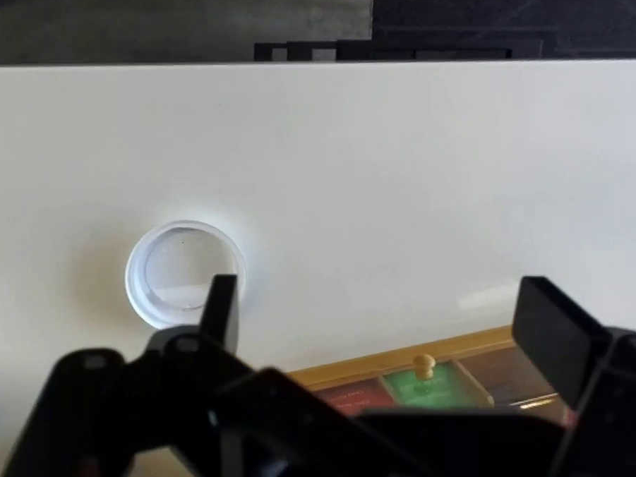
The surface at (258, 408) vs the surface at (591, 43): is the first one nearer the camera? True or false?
true
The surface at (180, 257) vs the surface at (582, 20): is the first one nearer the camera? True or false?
true
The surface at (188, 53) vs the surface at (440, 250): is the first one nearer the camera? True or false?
false
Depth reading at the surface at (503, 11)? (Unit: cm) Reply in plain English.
It's about 132.9 centimeters away.
